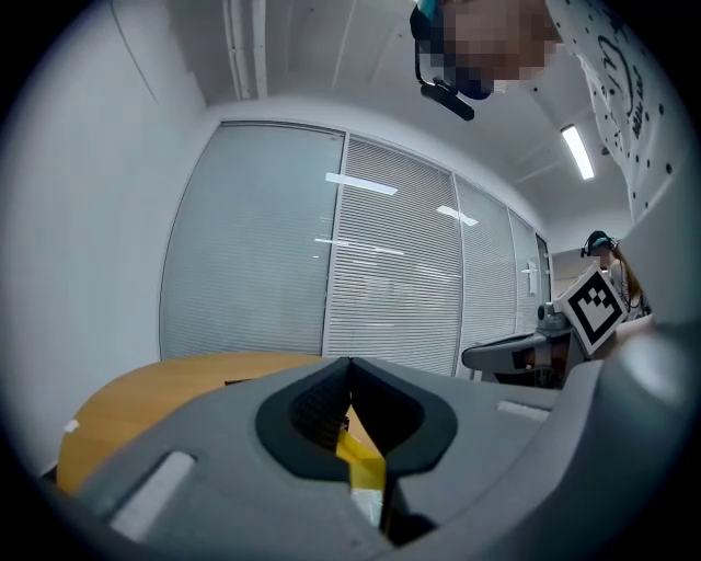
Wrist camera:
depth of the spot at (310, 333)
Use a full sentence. The estimated depth of the spot at (310, 333) from the camera is 93.4 centimetres.
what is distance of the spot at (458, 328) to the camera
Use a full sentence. The depth of the spot at (458, 328) is 121.8 centimetres.
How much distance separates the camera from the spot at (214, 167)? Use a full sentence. The spot at (214, 167) sits 86.1 centimetres from the camera.
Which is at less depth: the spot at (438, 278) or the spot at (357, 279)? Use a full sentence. Between the spot at (438, 278) and the spot at (357, 279), the lens is nearest to the spot at (357, 279).
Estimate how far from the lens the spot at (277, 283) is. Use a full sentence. The depth of the spot at (277, 283) is 91.7 centimetres.
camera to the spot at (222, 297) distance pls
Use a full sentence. In this image, the depth of the spot at (222, 297) is roughly 82.8 centimetres.
